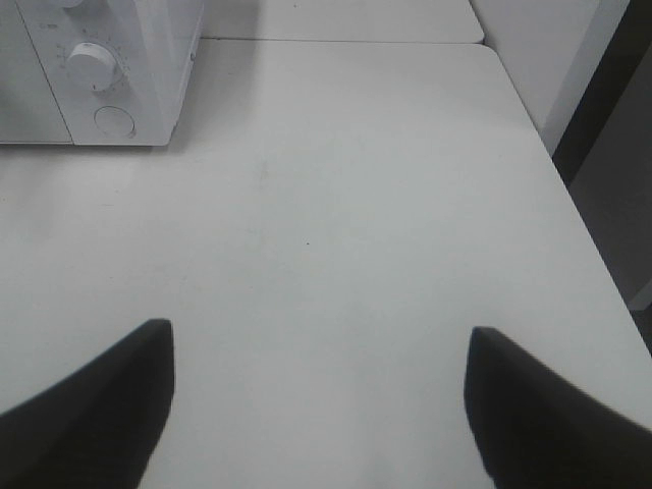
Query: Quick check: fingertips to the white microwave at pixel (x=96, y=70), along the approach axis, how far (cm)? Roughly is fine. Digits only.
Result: 34
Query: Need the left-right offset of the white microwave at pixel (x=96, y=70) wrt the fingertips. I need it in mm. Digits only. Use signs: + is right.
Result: -182
